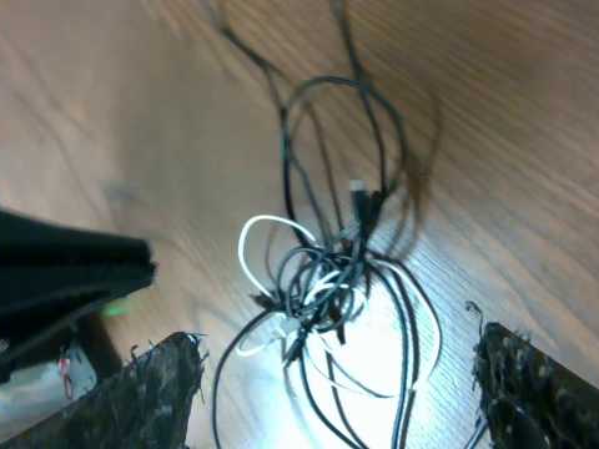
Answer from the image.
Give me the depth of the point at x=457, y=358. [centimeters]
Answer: 28.6 cm
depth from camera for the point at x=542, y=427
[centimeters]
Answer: 6.2 cm
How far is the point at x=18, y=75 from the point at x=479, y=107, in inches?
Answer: 29.2 in
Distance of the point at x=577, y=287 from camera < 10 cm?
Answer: no
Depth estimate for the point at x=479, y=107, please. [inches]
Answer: 10.8 in
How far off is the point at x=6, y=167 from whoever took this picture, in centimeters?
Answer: 72.3 cm
